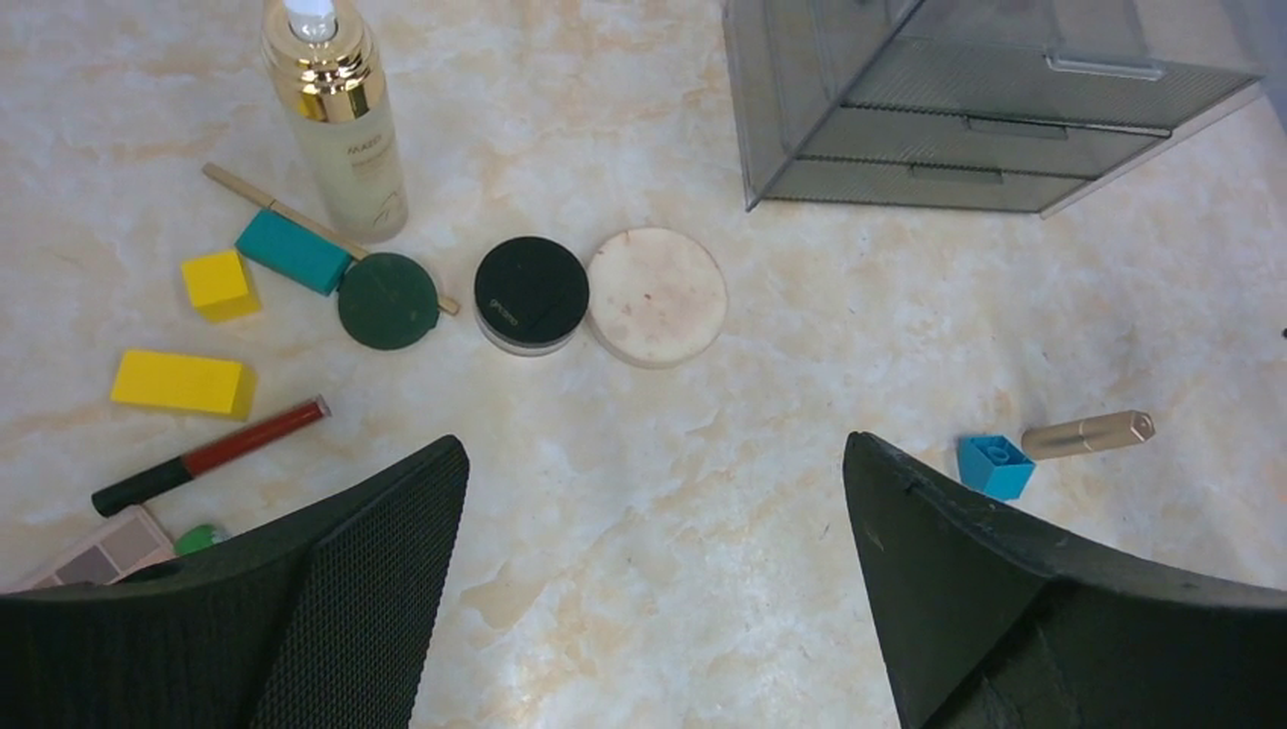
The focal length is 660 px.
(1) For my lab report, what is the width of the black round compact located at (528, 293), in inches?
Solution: approximately 2.4 in
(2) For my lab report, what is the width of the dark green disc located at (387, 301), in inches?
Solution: approximately 2.1 in
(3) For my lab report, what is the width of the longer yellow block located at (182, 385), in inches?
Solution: approximately 1.1 in
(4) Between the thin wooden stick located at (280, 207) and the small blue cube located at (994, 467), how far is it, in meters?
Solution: approximately 0.440 m
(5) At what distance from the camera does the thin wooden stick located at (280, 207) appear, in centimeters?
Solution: approximately 35.4 cm
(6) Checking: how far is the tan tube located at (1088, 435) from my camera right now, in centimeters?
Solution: approximately 39.8 cm
